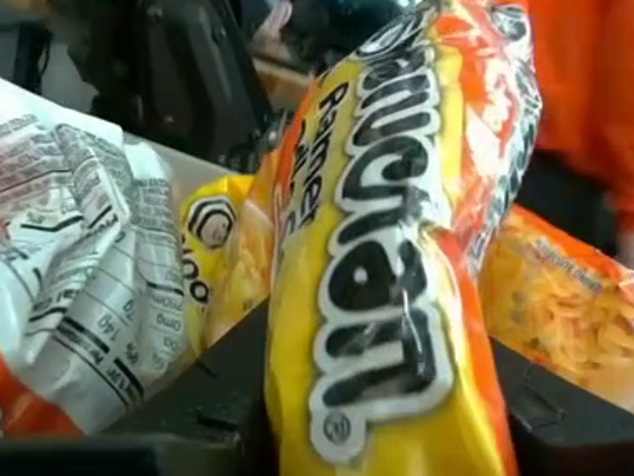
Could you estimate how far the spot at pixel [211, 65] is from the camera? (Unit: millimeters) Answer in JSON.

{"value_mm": 186}

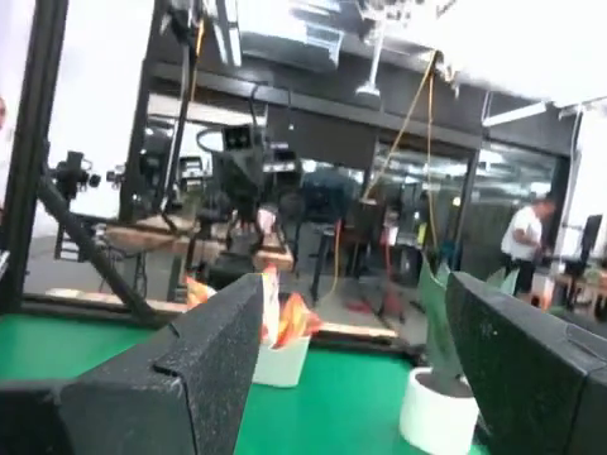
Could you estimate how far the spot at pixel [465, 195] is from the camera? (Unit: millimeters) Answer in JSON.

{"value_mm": 5013}

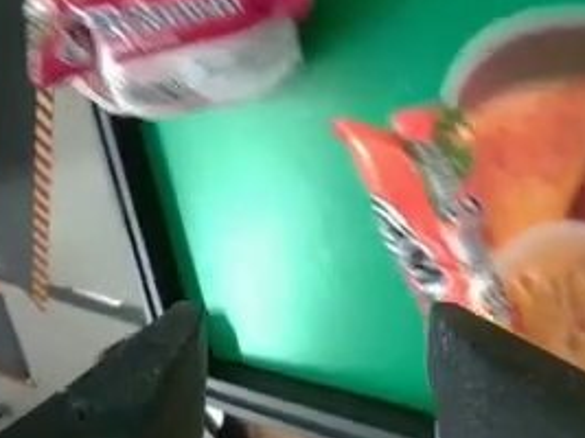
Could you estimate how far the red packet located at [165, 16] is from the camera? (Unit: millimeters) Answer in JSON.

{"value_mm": 219}

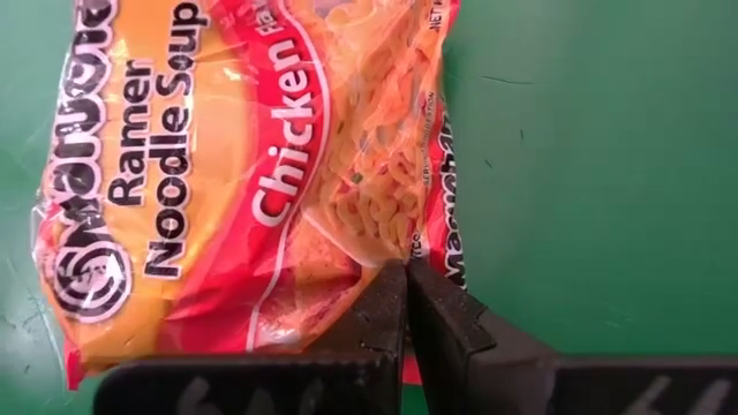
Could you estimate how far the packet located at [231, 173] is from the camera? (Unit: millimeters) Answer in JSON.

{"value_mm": 101}

